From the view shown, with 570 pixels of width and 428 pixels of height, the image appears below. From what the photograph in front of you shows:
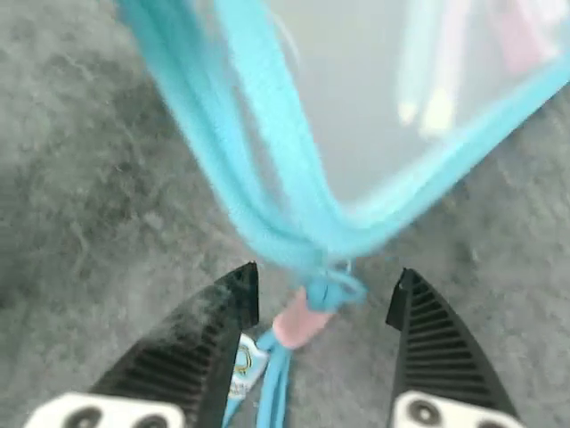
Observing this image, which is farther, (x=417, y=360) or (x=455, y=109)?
(x=455, y=109)

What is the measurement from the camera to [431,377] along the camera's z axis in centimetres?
8.7

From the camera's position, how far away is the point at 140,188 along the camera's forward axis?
7.13 inches

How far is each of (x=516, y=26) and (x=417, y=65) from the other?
8.4 centimetres

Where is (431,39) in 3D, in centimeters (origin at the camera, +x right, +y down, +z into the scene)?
(10.2, -12.9, 29.8)

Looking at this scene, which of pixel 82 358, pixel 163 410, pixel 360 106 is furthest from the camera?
pixel 360 106

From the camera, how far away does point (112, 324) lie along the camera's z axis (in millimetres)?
179

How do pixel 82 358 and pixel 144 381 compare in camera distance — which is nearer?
pixel 144 381

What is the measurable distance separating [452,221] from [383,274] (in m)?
0.044

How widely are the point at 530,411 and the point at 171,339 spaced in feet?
0.640

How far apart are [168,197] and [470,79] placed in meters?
0.247

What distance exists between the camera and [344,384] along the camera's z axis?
19.0 centimetres

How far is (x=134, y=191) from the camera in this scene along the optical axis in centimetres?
18.1

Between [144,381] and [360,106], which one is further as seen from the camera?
[360,106]

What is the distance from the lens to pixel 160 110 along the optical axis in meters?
0.183

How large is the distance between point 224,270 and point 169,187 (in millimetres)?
45

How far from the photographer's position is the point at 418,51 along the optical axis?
29.9cm

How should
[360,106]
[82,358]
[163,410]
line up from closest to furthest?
[163,410] → [82,358] → [360,106]

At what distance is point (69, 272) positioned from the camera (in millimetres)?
177

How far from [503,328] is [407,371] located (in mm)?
141

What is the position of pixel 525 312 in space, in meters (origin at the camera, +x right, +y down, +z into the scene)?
(0.117, 0.049, 0.203)

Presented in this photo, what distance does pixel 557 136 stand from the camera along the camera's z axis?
20.8 centimetres

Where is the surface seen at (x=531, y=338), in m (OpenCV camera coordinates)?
(0.120, 0.063, 0.203)
